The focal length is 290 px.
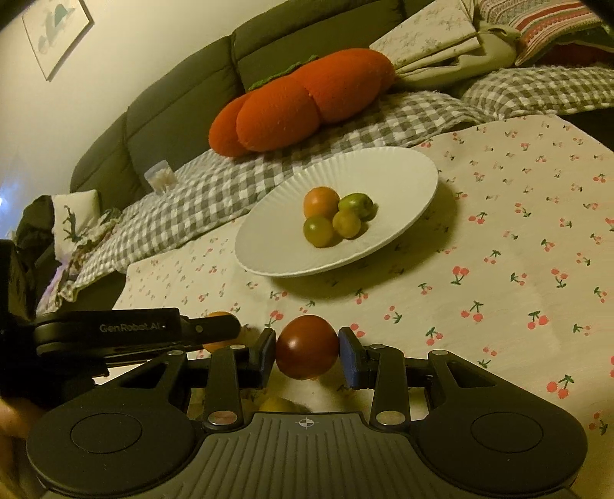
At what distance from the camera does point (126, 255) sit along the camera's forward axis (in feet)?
1.699

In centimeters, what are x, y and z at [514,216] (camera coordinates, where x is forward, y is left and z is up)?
(19.1, -17.2, 4.1)

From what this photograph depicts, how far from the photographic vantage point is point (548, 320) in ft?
0.400

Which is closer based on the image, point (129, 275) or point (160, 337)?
point (160, 337)

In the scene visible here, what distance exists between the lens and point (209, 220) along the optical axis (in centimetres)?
44.0

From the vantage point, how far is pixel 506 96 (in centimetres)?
28.6

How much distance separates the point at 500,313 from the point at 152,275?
498mm

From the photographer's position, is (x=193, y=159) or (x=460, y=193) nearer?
(x=460, y=193)

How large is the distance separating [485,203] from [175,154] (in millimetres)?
1015

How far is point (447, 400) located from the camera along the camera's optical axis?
0.059m

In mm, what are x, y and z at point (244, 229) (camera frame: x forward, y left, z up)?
(305, 70, 39)

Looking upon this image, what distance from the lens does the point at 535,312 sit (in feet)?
0.429

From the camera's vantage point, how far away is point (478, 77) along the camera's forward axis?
38.2 cm

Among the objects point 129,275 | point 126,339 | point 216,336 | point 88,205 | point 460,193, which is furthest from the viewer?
point 88,205

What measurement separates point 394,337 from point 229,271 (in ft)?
0.696

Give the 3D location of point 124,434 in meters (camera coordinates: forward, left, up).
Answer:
(0.043, 0.039, -0.036)

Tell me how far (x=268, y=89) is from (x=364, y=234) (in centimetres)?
29.0

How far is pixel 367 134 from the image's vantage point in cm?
36.7

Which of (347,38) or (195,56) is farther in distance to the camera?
(195,56)

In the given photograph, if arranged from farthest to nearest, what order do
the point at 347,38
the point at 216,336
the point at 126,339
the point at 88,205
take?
the point at 88,205, the point at 347,38, the point at 216,336, the point at 126,339

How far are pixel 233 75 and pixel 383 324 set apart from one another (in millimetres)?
966

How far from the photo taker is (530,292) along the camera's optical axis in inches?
5.56

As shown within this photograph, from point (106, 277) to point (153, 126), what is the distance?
0.666 meters
